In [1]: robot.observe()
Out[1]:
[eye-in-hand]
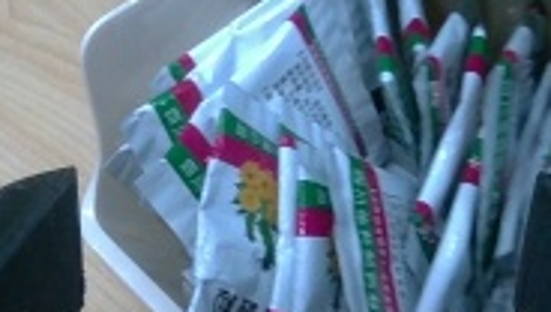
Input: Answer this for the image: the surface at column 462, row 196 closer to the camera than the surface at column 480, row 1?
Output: Yes
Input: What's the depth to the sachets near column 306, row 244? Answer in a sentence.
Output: Its depth is about 15.9 cm.
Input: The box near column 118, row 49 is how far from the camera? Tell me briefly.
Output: Roughly 17.2 cm.
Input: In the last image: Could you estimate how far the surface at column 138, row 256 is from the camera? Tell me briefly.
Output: About 19.3 cm from the camera.
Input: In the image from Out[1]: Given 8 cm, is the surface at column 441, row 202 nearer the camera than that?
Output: No
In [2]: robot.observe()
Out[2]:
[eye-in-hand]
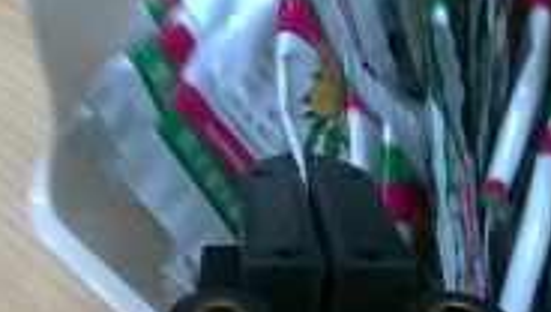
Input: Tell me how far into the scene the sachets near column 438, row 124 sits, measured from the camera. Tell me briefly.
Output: Depth: 13.5 cm.
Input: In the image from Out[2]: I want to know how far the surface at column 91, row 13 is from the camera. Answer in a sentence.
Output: Its depth is about 12.9 cm.
